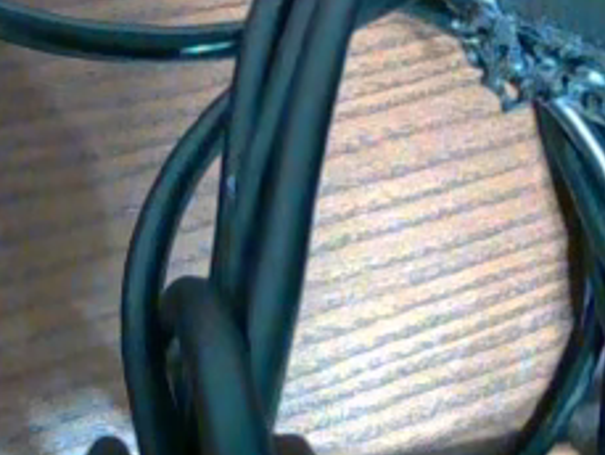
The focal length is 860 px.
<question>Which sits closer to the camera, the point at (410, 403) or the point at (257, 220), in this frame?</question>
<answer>the point at (257, 220)</answer>
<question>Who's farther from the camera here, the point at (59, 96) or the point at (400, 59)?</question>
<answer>the point at (400, 59)</answer>
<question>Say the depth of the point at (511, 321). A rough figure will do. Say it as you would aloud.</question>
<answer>six inches</answer>
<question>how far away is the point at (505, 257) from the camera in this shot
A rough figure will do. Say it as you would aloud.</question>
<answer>six inches</answer>
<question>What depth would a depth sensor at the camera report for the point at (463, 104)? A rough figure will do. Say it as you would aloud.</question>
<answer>six inches</answer>
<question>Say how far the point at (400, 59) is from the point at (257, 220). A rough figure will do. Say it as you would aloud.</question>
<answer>three inches</answer>
